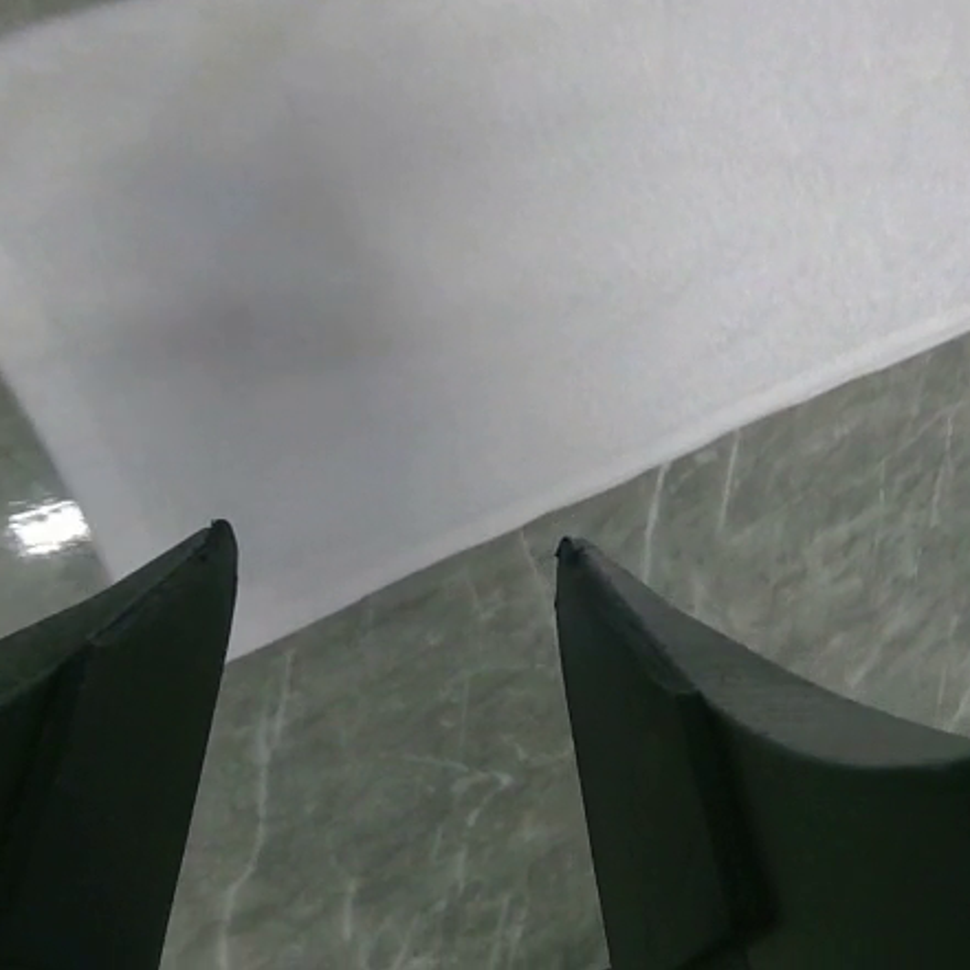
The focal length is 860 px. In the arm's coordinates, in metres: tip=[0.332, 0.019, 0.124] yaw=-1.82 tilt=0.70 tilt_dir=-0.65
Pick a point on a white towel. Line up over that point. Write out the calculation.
White towel: at (366, 245)
Where the gripper would land: (293, 419)
Error right in the picture ≈ 0.021 m
Error up in the picture ≈ 0.050 m
Picture right, in the arm's axes = (cos(yaw), sin(yaw)) = (cos(-1.82), sin(-1.82)) = (-0.247, -0.969)
Picture up, in the arm's axes = (-sin(yaw), cos(yaw)) = (0.969, -0.247)
Move = error right × picture right + error up × picture up = 0.021 × (-0.247, -0.969) + 0.050 × (0.969, -0.247) = (0.043, -0.033) m
Goal = tip + move = (0.332, 0.019) + (0.043, -0.033) = (0.375, -0.014) m
Distance to move = √(0.043² + (-0.033)²) = 0.054 m
Already lined up (within 0.02 m)? 0.054 ≥ 0.02, so no
